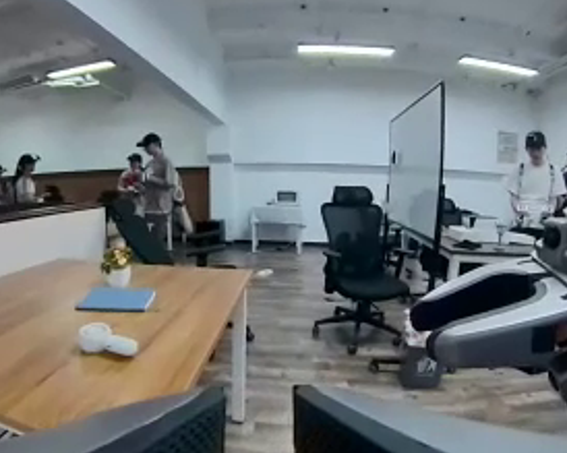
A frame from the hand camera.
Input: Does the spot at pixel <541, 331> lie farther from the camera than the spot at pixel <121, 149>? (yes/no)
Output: no
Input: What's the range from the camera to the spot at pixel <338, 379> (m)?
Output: The camera is 1.77 metres from the spot at pixel <338, 379>.
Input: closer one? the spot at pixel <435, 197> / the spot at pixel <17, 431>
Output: The spot at pixel <17, 431> is the nearer one.
